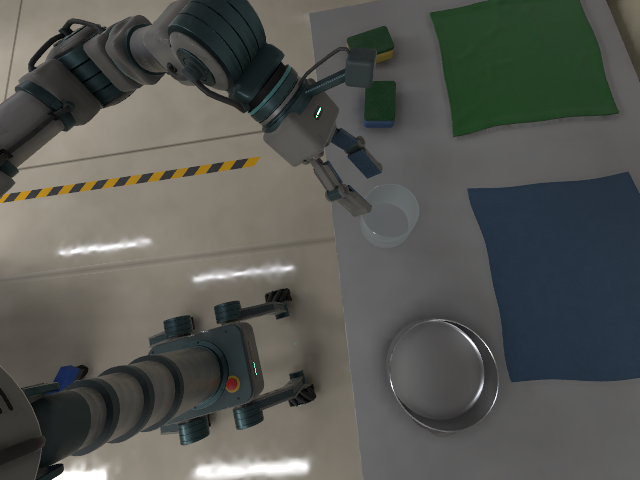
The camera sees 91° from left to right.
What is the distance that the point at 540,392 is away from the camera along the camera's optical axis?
1.768 feet

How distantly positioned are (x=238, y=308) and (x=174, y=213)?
728 millimetres

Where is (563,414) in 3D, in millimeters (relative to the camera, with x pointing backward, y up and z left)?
(-528, -292, -407)

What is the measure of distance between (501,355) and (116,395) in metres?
0.69

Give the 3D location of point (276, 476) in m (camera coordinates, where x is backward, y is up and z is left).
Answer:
(-1.228, -0.920, 0.169)

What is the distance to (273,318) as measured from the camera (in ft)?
4.50

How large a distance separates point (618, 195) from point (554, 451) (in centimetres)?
47.6

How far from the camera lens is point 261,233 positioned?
1468 millimetres

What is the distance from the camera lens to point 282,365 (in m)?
1.32

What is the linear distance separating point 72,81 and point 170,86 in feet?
4.95

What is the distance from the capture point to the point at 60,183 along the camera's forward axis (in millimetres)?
1655

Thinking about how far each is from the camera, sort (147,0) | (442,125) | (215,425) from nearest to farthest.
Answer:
1. (442,125)
2. (215,425)
3. (147,0)

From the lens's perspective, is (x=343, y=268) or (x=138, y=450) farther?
(x=138, y=450)

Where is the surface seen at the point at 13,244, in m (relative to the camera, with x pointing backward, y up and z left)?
(-1.600, -0.023, 1.554)

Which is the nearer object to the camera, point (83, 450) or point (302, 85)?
point (302, 85)

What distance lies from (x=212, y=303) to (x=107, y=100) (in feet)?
3.54

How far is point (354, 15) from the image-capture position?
2.512 ft

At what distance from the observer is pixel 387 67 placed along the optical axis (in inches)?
28.41

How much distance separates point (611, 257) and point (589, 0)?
0.59m

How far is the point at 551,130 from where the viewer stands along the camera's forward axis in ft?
2.12

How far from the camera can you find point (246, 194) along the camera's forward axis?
152.3 centimetres

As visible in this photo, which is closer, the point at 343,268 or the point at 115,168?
the point at 343,268

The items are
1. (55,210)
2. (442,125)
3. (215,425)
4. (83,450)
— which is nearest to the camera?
(83,450)
